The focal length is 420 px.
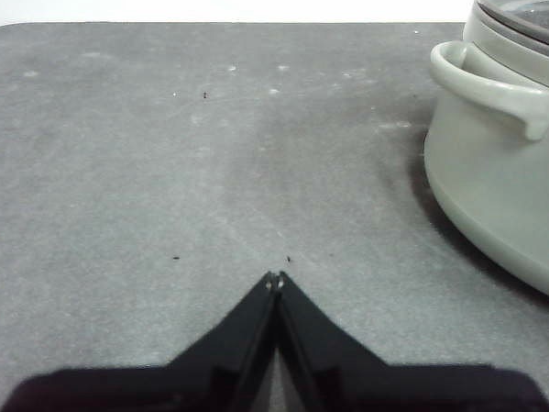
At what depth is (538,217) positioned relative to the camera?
20.6 cm

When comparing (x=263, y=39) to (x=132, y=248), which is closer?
(x=132, y=248)

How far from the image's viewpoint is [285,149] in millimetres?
372

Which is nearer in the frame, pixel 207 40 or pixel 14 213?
pixel 14 213

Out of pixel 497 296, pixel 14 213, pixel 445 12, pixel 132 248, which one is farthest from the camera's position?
pixel 445 12

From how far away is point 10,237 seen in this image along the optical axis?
27.7 cm

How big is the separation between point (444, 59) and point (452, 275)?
0.424 ft

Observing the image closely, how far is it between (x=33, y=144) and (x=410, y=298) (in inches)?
13.19

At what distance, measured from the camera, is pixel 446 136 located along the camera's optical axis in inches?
10.25

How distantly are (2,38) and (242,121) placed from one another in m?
0.44

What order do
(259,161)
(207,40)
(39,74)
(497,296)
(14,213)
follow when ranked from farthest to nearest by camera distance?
(207,40), (39,74), (259,161), (14,213), (497,296)

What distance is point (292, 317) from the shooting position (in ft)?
0.32

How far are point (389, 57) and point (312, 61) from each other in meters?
0.11

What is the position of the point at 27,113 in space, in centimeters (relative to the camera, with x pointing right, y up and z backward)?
(-24.5, 9.2, -41.5)

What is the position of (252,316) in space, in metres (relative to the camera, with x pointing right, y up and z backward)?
(-0.005, -0.026, -0.099)

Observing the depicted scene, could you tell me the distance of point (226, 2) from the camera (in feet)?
2.18

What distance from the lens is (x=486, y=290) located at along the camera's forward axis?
0.819 ft

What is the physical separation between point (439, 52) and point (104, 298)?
0.23 m

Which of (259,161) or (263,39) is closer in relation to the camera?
(259,161)

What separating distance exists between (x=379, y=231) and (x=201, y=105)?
24.6cm

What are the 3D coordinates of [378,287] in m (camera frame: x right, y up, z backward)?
(0.062, -0.049, -0.250)

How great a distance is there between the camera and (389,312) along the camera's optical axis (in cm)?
23.6

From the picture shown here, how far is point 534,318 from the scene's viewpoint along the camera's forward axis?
0.768ft
